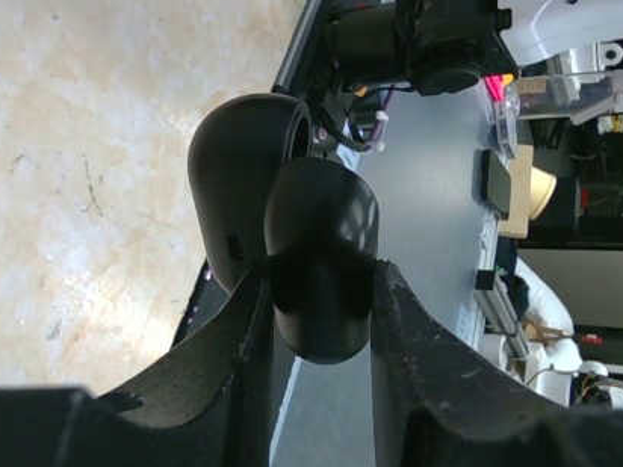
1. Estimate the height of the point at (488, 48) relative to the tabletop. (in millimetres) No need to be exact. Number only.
138
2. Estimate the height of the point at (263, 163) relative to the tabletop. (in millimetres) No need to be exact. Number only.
175
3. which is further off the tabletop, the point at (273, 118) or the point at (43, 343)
point at (273, 118)
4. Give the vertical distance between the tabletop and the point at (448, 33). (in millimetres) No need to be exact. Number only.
115
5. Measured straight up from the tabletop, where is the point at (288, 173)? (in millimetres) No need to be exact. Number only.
182
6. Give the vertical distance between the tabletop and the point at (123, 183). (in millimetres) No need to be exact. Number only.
0
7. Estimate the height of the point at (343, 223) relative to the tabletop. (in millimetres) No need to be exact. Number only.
193
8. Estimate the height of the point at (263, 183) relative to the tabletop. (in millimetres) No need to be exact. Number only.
174
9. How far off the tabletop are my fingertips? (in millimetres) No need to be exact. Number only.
178
